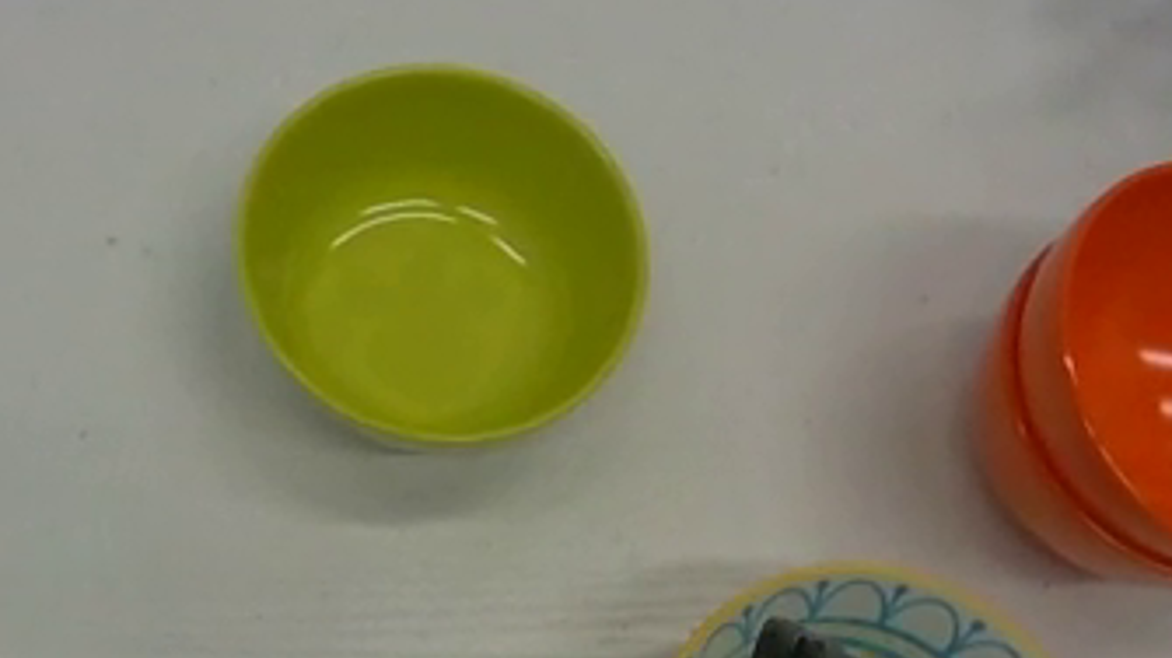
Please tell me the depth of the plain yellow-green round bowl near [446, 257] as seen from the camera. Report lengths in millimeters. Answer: 411 mm
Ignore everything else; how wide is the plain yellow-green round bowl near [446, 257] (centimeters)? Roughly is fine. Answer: 11 cm
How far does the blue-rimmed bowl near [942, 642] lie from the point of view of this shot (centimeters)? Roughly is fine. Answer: 36 cm
